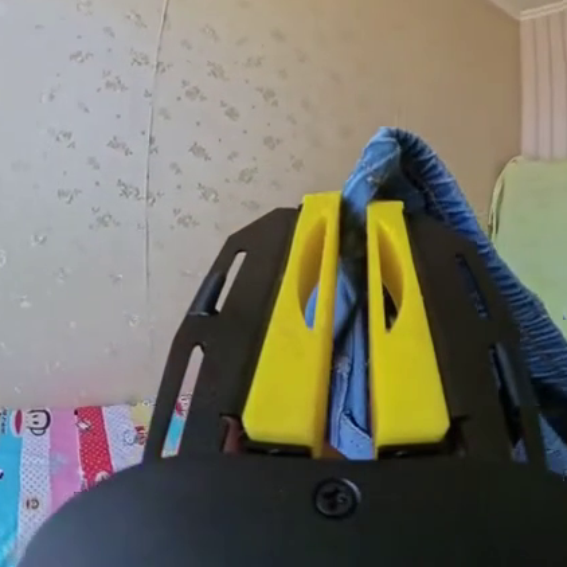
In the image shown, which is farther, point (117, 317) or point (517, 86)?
point (517, 86)

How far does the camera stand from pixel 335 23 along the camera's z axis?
5.951 ft

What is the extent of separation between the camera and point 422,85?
2.183 metres

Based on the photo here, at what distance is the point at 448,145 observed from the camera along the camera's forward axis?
2.402m

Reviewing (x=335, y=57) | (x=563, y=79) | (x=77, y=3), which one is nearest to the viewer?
(x=77, y=3)

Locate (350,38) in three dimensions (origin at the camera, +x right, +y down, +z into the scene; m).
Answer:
(0.353, -1.418, 1.875)

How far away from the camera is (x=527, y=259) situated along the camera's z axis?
8.409ft

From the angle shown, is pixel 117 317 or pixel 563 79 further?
pixel 563 79

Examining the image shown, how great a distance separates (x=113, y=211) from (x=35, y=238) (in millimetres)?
379

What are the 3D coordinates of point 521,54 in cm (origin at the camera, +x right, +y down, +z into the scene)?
(216.4, -204.5, 256.5)

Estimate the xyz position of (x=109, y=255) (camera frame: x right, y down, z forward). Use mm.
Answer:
(-803, -98, 1676)

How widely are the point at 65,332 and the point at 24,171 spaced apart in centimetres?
73.6

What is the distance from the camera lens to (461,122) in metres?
2.414

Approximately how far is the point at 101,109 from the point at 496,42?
304.5 cm

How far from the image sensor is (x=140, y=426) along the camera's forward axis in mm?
1711

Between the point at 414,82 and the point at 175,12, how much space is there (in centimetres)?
157.5

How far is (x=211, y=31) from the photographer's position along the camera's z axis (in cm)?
156.5

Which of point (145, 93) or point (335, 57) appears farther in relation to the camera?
point (335, 57)

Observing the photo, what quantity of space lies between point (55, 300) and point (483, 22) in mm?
3499

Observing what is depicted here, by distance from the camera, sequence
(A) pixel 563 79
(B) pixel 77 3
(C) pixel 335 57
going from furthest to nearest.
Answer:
(A) pixel 563 79
(C) pixel 335 57
(B) pixel 77 3

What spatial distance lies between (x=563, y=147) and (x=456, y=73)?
3.816ft

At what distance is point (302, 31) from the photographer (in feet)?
5.745

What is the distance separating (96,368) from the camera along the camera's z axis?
1.774 meters
